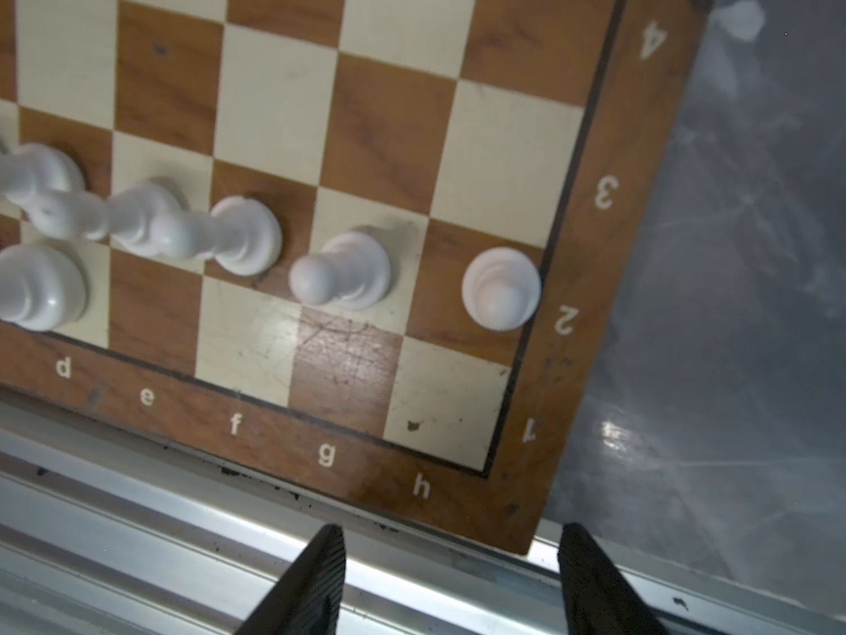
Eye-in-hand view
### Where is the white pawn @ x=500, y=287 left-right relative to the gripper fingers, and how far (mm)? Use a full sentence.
The side-to-side move that centers the gripper on the white pawn @ x=500, y=287 is 11 mm to the right.

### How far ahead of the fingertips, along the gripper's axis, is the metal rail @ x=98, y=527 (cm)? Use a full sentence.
The approach-axis offset between the TCP and the metal rail @ x=98, y=527 is 3.2 cm.

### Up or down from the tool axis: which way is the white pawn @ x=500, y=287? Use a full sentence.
In the gripper's own frame, pointing straight at the white pawn @ x=500, y=287 requires the gripper to move up.

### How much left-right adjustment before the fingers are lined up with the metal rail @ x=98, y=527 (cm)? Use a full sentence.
To line the gripper up with the metal rail @ x=98, y=527, it needs to move 12.6 cm to the left.

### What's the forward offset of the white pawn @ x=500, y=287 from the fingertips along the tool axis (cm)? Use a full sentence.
The white pawn @ x=500, y=287 lies ahead of the gripper tips, along the gripper axis, by 1.0 cm.

